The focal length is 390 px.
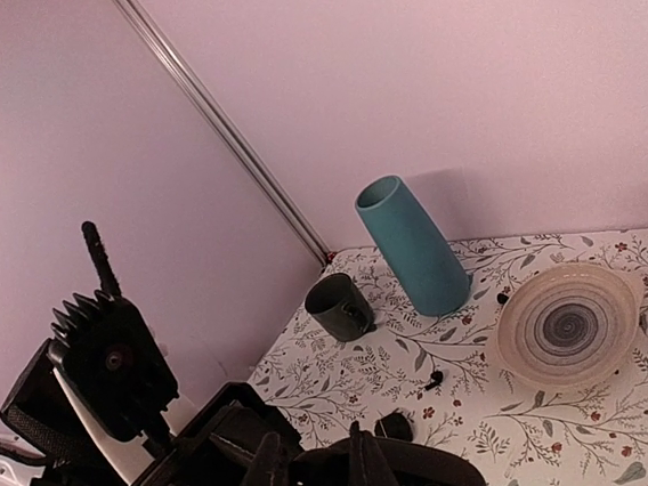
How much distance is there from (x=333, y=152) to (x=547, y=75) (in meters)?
0.399

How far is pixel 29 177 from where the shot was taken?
0.532 m

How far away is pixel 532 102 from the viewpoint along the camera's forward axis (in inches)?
16.94

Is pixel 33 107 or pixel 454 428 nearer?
pixel 454 428

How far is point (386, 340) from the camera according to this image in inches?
23.58

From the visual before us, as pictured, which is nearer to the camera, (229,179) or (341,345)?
(341,345)

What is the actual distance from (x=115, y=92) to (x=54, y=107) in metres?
0.127

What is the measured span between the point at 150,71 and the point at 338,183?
45.4 cm

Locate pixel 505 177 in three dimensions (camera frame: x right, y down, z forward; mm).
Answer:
(271, -98, 534)

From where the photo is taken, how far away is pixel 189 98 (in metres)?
0.749

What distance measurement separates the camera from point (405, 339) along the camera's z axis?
1.899ft

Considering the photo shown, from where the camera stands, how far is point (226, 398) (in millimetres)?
175

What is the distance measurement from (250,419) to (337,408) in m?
0.433

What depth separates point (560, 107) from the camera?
411 mm

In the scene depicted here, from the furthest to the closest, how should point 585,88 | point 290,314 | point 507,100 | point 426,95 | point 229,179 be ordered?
point 290,314
point 229,179
point 426,95
point 507,100
point 585,88

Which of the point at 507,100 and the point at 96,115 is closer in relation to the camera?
the point at 507,100

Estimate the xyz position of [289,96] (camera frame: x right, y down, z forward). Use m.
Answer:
(-0.061, -0.259, 0.655)

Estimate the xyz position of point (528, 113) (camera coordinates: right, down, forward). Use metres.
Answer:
(0.269, -0.170, 0.445)

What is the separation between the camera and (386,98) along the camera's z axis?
0.557m

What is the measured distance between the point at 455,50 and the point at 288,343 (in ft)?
1.933

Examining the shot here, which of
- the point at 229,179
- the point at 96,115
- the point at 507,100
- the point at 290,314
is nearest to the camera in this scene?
the point at 507,100

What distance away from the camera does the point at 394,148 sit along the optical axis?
61.7 cm

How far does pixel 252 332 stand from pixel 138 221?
1.108ft
